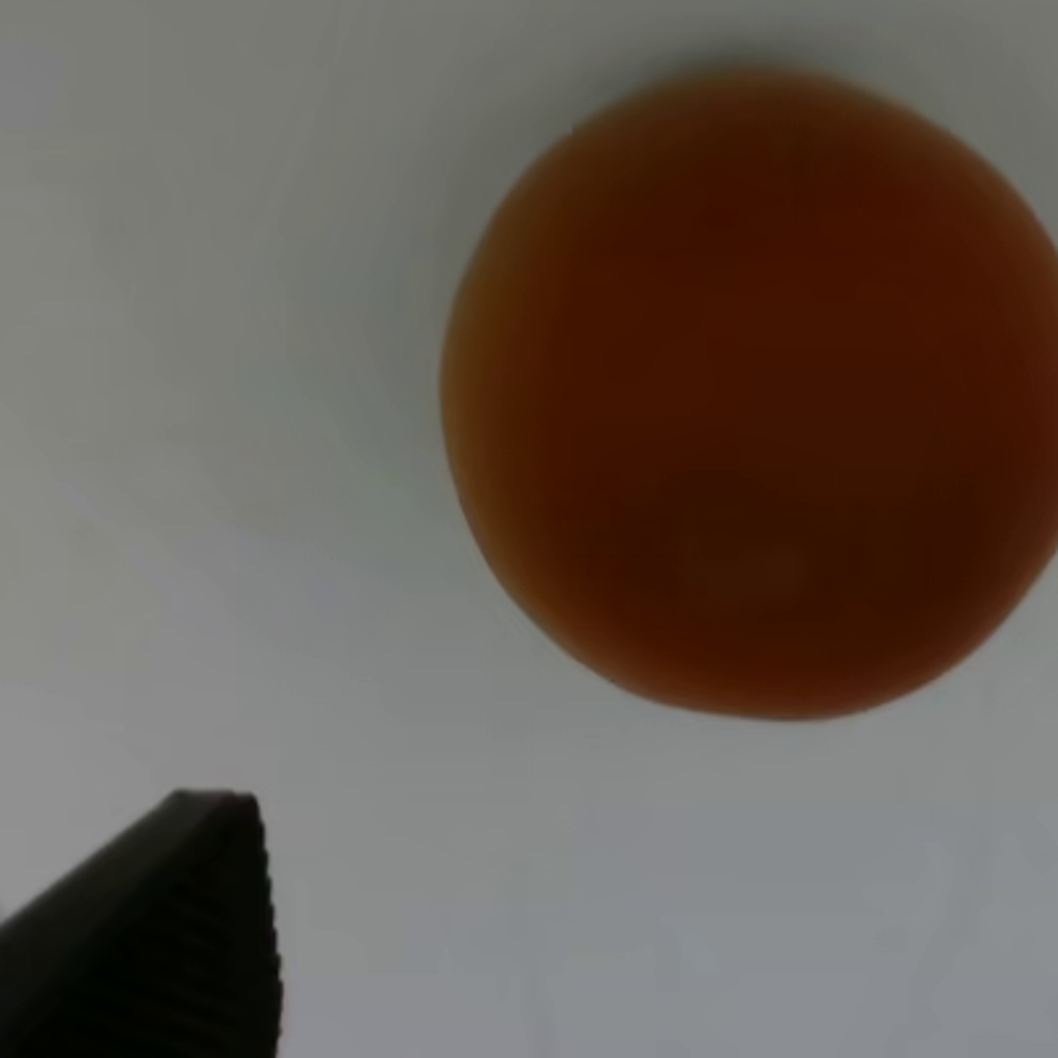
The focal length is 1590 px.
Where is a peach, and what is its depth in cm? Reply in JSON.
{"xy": [767, 392], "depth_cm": 14.0}
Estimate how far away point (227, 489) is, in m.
0.181
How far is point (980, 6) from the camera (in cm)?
17.3
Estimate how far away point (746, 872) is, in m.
0.199
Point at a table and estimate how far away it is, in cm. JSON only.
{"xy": [140, 192], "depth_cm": 17.1}
